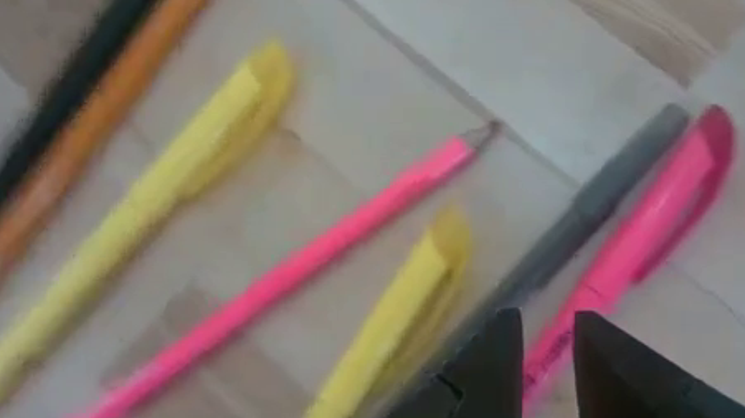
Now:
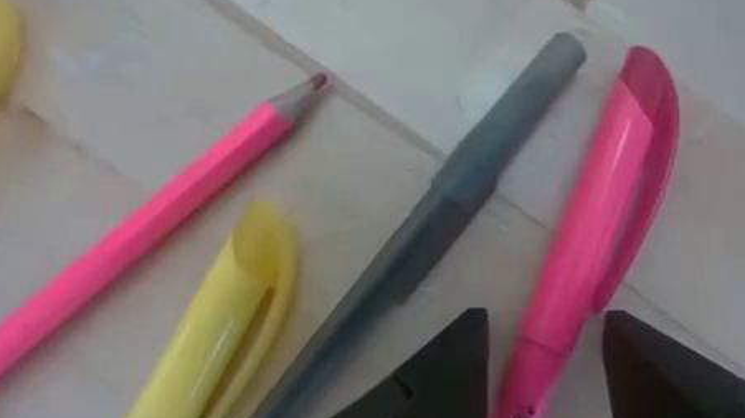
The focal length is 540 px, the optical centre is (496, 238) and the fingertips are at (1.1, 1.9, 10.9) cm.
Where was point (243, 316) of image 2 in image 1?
[429, 289]
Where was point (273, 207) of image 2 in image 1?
[460, 211]
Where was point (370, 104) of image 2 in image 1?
[527, 145]
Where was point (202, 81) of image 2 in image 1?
[410, 119]
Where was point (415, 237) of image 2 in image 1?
[556, 242]
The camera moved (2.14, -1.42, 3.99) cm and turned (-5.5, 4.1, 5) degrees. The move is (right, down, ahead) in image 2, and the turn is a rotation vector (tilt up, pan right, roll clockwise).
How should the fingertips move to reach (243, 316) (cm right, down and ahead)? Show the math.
Match in image 1: (429, 289)
Lens distortion: small
Corrected for the turn = (429, 289) rotated by (5.5, -4.1, -5) degrees = (392, 245)
Disparity in x = 392 - 243 = 149 px
Pixels from centre = 392 - 496 = -104 px
Depth = (focal length · move right - pixels from centre · move ahead) / disparity = (540 · 2.14 - (-104) · 3.99) / 149 = (1155.6 - (-414.96)) / 149 = 1570.56 / 149 = 10.5 cm
Right of the camera = (x - centre x) · depth / focal length = (243 - 496) · 10.5 / 540 = -4.9 cm
Down from the camera = (y - centre y) · depth / focal length = (316 - 238) · 10.5 / 540 = 1.5 cm
Offset = (right, down, depth) - fingertips = (-4.9, 1.5, 10.5) - (1.1, 1.9, 10.9) = (-6.0, -0.4, -0.4) cm
Between the fingers? no
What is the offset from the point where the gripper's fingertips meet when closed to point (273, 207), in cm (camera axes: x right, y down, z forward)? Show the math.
Match in image 1: (460, 211)
Lens distortion: small
Corrected for the turn = (460, 211) rotated by (5.5, -4.1, -5) degrees = (416, 163)
Disparity in x = 416 - 273 = 143 px
Pixels from centre = 416 - 496 = -80 px
Depth = (focal length · move right - pixels from centre · move ahead) / disparity = (540 · 2.14 - (-80) · 3.99) / 143 = (1155.6 - (-319.2)) / 143 = 1474.8 / 143 = 10.3 cm
Right of the camera = (x - centre x) · depth / focal length = (273 - 496) · 10.3 / 540 = -4.3 cm
Down from the camera = (y - centre y) · depth / focal length = (207 - 238) · 10.3 / 540 = -0.6 cm
Offset = (right, down, depth) - fingertips = (-4.3, -0.6, 10.3) - (1.1, 1.9, 10.9) = (-5.4, -2.5, -0.6) cm
Between the fingers? no
